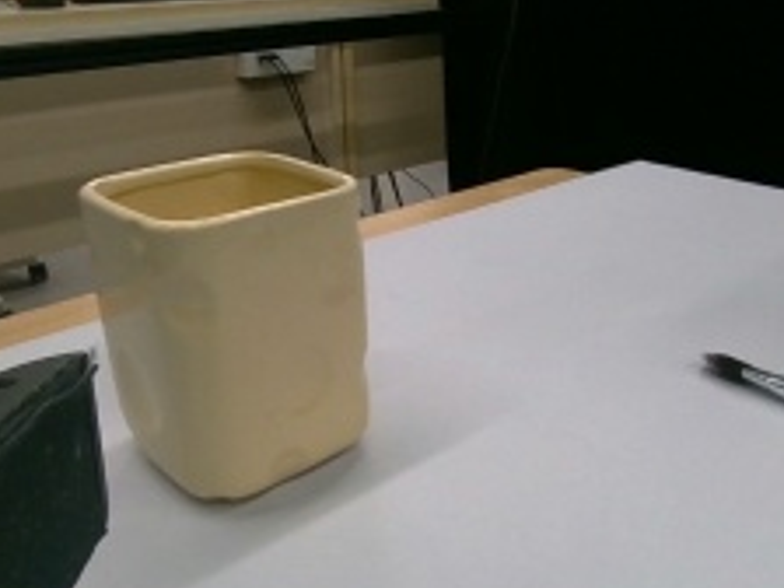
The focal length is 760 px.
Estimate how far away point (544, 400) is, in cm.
34.2
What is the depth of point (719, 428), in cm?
31.7
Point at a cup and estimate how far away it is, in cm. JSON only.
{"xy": [232, 323], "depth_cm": 24.4}
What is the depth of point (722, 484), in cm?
28.3
